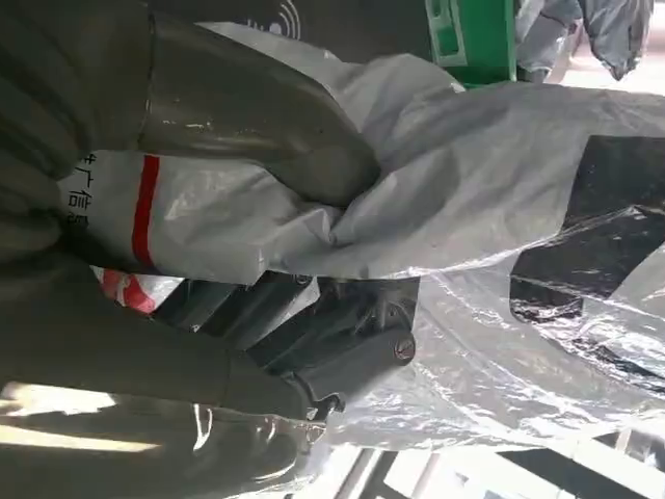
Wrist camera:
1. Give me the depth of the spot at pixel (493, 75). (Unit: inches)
23.0 inches
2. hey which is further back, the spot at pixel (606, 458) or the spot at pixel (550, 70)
The spot at pixel (606, 458)
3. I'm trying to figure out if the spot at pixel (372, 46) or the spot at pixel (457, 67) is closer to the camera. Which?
The spot at pixel (372, 46)
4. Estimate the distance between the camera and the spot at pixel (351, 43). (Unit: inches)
18.7 inches
